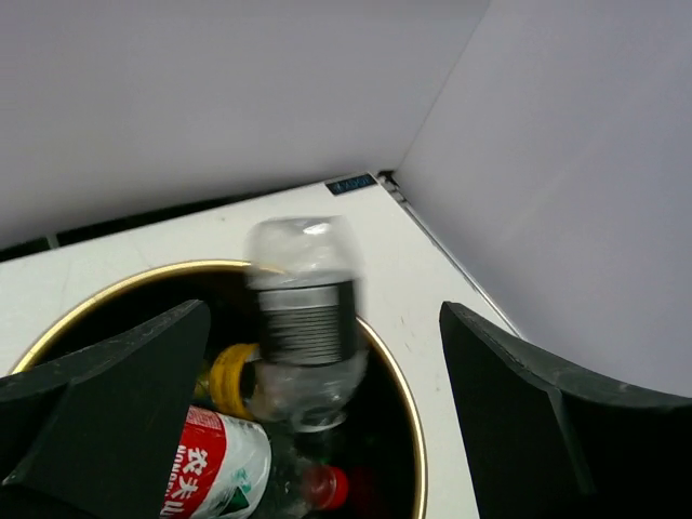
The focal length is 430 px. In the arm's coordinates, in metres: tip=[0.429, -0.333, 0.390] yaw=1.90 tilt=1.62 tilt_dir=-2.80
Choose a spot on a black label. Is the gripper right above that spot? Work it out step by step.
Black label: at (308, 324)
Going straight down, the gripper lands at: (250, 450)
Error right in the picture ≈ 0.012 m
Error up in the picture ≈ 0.042 m
Picture right, in the arm's axes = (cos(yaw), sin(yaw)) = (cos(1.90), sin(1.90)) = (-0.323, 0.946)
Picture up, in the arm's axes = (-sin(yaw), cos(yaw)) = (-0.946, -0.323)
Move = error right × picture right + error up × picture up = 0.012 × (-0.323, 0.946) + 0.042 × (-0.946, -0.323) = (-0.044, -0.002) m
New position = tip + move = (0.429, -0.333) + (-0.044, -0.002) = (0.385, -0.335) m
Length of the move = √((-0.044)² + (-0.002)²) = 0.044 m
Lined up (within 0.02 m)? 0.044 ≥ 0.02, so no
